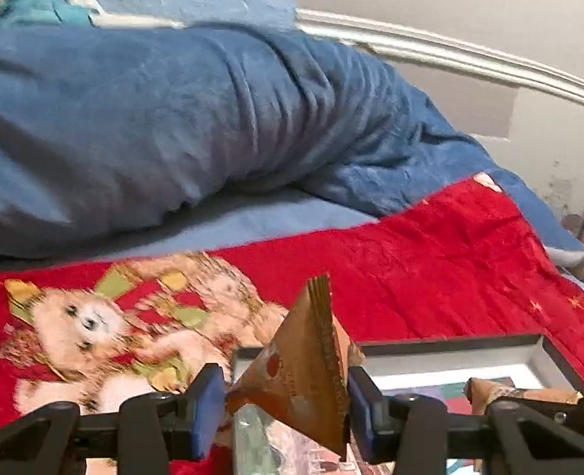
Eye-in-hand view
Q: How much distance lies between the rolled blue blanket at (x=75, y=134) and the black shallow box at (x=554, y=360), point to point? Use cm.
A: 56.2 cm
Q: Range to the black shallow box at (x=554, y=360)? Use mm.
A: 387 mm
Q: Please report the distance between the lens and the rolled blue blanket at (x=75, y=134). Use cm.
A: 45.9 cm
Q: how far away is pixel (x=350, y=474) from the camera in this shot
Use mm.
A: 292 mm
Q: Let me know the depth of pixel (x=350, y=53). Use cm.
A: 69.6 cm
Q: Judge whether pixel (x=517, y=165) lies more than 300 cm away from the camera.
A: No
